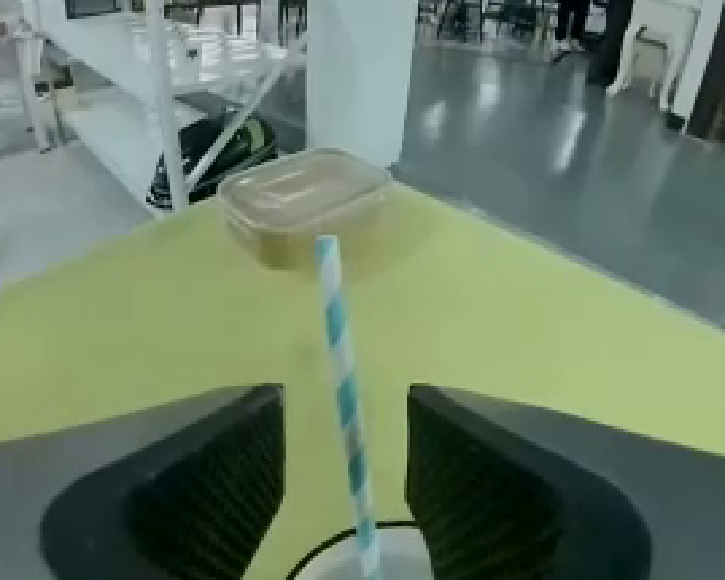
1. The point at 28,397 or the point at 165,200, which one's closer?
the point at 28,397
2. The point at 17,114 or the point at 378,109, which one's closer?
the point at 378,109
3. The point at 109,160 or the point at 287,211, which one's closer?
the point at 287,211
4. Camera distance of the point at 559,130 (feet)? No need to be exact. Say it as you would aloud.
six feet
